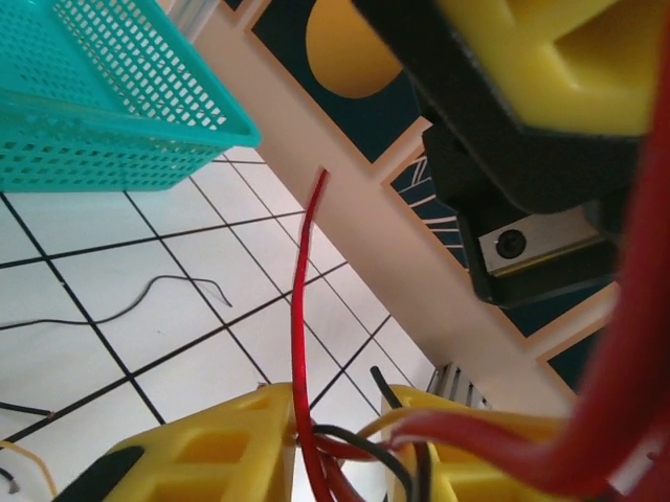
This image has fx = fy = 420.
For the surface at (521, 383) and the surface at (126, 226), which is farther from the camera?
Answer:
the surface at (521, 383)
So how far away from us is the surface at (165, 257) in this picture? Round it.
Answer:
about 14 inches
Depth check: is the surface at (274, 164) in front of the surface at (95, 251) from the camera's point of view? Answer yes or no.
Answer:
no
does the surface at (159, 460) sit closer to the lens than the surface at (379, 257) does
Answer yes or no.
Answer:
yes
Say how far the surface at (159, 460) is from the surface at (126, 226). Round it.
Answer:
about 13 inches
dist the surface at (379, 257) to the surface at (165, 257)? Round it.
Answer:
about 15 inches
